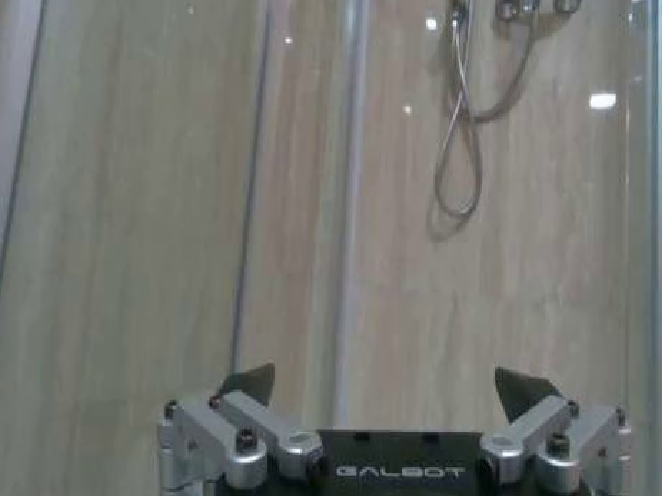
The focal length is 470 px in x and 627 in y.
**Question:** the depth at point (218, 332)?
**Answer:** 36.7 inches.

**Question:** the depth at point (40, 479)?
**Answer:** 22.9 inches.

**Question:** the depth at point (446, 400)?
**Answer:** 42.6 inches.

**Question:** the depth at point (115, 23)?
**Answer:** 23.8 inches.

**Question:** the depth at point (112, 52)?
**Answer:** 23.7 inches.

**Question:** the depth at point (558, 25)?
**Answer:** 43.0 inches.

